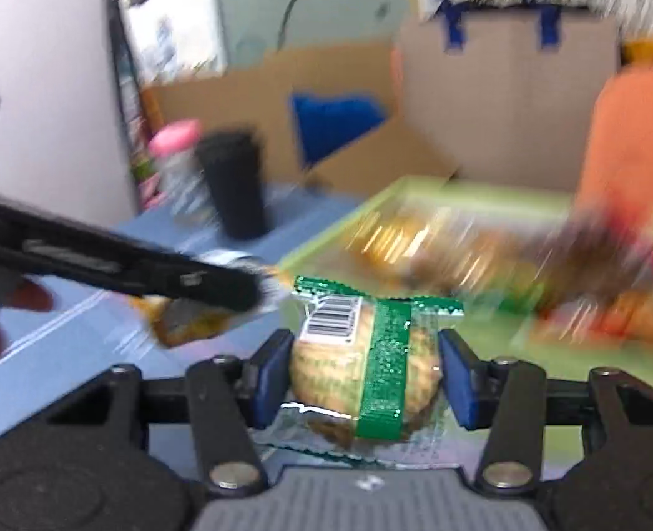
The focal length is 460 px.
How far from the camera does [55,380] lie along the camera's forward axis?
0.37 metres

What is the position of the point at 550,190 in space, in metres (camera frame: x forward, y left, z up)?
(0.769, -0.403, 0.131)

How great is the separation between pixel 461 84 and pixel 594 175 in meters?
0.32

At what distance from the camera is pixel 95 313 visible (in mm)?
460

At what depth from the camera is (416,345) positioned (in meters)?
0.13

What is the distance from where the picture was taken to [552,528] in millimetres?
45

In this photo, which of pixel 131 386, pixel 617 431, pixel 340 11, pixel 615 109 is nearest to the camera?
pixel 617 431

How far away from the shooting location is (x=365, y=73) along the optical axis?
34.47 inches

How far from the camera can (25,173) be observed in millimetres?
707

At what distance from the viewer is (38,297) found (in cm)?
18.3

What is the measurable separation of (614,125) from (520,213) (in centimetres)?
39.3

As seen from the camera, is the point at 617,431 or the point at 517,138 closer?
the point at 617,431

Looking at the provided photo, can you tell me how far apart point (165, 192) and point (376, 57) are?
19.83 inches

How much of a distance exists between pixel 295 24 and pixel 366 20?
0.27 metres

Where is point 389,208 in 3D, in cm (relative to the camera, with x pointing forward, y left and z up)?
(37.9, -5.2, 4.6)

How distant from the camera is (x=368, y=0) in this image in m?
1.12

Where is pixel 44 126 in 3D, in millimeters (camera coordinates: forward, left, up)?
(704, 517, 235)

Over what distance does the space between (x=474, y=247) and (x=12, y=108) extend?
2.546ft

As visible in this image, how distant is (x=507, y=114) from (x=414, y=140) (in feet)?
0.60

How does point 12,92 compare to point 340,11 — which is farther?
point 340,11

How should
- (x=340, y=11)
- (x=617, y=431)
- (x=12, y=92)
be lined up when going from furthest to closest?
(x=340, y=11), (x=12, y=92), (x=617, y=431)

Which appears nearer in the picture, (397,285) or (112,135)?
(397,285)

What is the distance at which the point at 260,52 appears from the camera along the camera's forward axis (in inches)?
57.54
